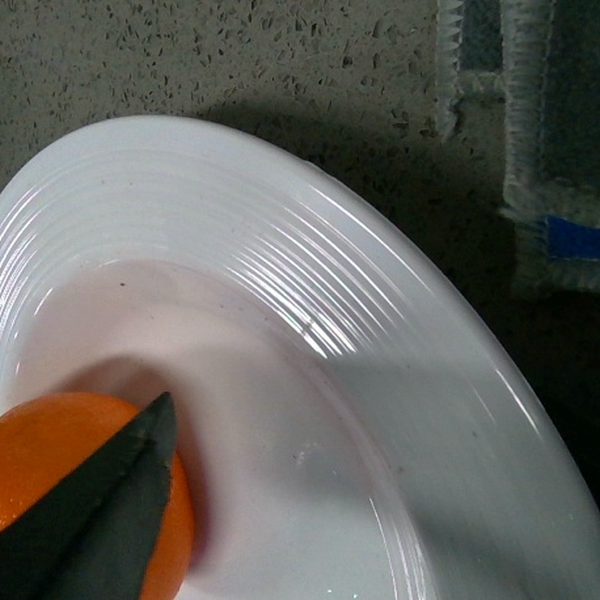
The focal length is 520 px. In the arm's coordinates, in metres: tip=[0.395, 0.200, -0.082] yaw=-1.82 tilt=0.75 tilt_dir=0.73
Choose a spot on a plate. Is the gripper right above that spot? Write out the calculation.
Plate: at (275, 273)
Where the gripper would land: (341, 408)
Gap right in the image ≈ -0.010 m
Gap up in the image ≈ 0.026 m
Image right, in the arm's axes = (cos(yaw), sin(yaw)) = (cos(-1.82), sin(-1.82)) = (-0.247, -0.969)
Image up, in the arm's axes = (-sin(yaw), cos(yaw)) = (0.969, -0.247)
Move = gap right * image right + gap up * image up = -0.010 * (-0.247, -0.969) + 0.026 * (0.969, -0.247) = (0.028, 0.003) m
Target = tip + move = (0.395, 0.200) + (0.028, 0.003) = (0.423, 0.203) m
Length of the move = sqrt(0.028^2 + 0.003^2) = 0.028 m
Lined up (within 0.02 m)? 0.028 >= 0.02, so no
